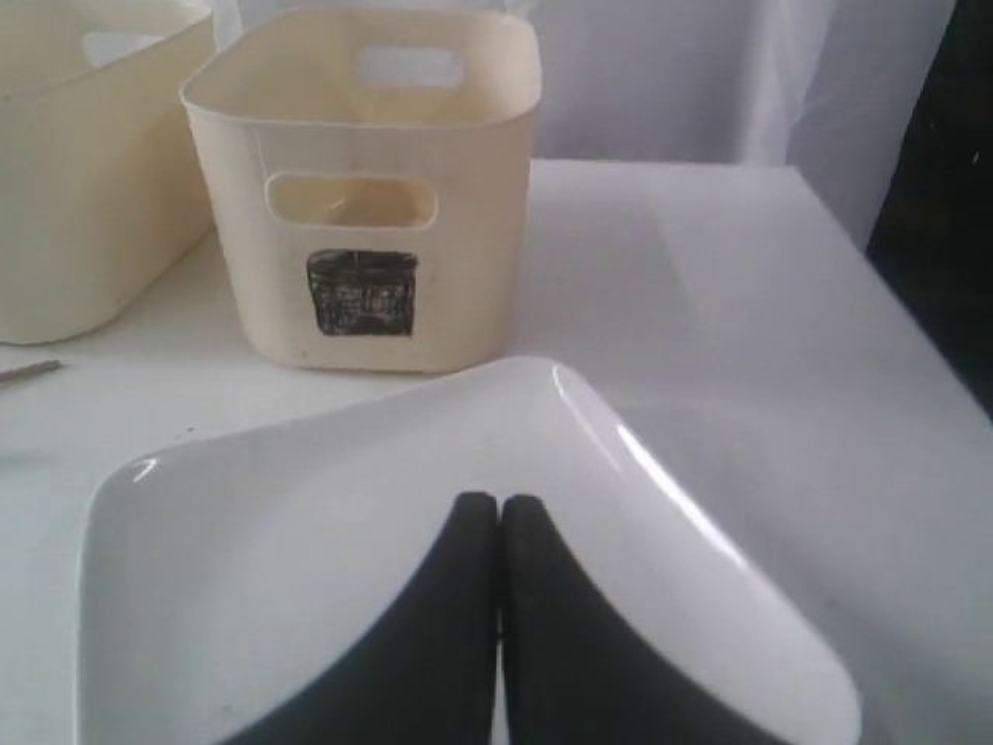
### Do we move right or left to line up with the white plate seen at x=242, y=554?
The answer is left.

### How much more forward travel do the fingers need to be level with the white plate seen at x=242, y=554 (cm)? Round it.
17 cm.

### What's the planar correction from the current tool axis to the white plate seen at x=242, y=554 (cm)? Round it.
Move 10 cm left and 12 cm down.

